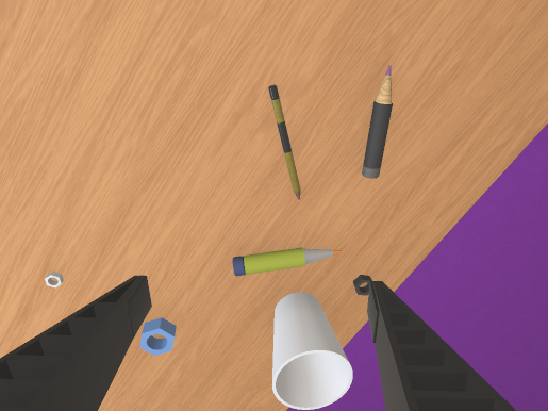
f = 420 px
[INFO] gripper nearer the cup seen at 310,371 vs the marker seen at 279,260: The marker
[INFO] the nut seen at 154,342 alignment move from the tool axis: 5.6 inches left and 8.1 inches down
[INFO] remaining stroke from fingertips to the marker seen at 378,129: 8.9 inches
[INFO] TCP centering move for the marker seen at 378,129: 3.1 inches right and 0.5 inches up
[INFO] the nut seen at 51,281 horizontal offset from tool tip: 8.8 inches left
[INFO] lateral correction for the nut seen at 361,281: Right
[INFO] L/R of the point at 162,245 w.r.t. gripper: Left
